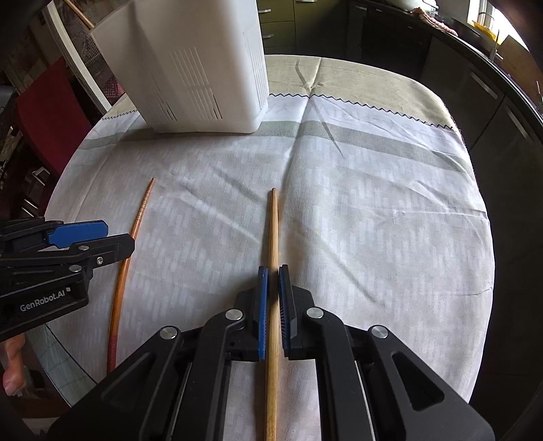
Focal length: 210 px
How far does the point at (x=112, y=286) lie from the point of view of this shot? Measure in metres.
0.138 m.

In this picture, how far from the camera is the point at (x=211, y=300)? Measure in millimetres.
127 mm.

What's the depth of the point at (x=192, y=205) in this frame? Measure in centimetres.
15.8 cm.

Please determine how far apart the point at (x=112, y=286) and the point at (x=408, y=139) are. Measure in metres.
0.308 m.

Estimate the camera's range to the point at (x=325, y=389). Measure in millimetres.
44 mm.

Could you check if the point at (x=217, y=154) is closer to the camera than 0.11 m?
No.

